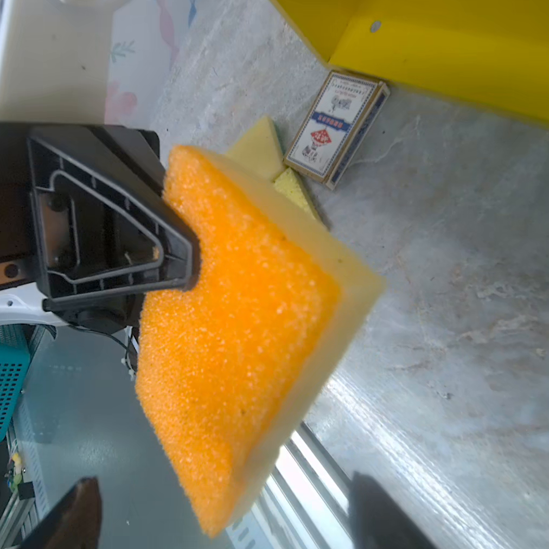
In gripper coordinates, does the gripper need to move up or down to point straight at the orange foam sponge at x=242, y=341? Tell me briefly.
Go up.
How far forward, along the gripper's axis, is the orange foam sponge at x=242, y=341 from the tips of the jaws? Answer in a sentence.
The approach depth from the fingertips to the orange foam sponge at x=242, y=341 is about 2.2 centimeters.
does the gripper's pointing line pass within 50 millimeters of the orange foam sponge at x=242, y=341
yes
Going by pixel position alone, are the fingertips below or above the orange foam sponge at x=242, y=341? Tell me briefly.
In the photo, the fingertips are below the orange foam sponge at x=242, y=341.
